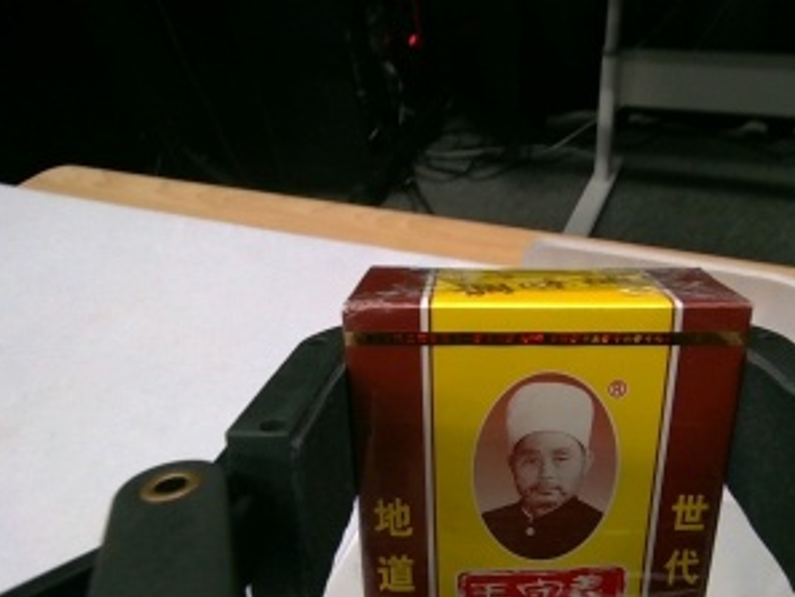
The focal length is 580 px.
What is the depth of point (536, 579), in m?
0.096
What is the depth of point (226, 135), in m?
1.490
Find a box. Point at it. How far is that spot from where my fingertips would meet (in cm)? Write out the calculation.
Where the fingertips would meet: pixel (534, 354), depth ≈ 11.2 cm
Box: pixel (542, 381), depth ≈ 8.5 cm
Forward = object depth - fingertip depth = 8.5 - 11.2 = -2.7 cm
Right of the fingertips ≈ -0.1 cm
Down from the fingertips ≈ 0.2 cm
Distance = sqrt(forward^2 + right^2 + down^2) = sqrt((-2.7)^2 + (-0.1)^2 + 0.2^2) = 2.7 cm
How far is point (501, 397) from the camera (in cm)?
8.6
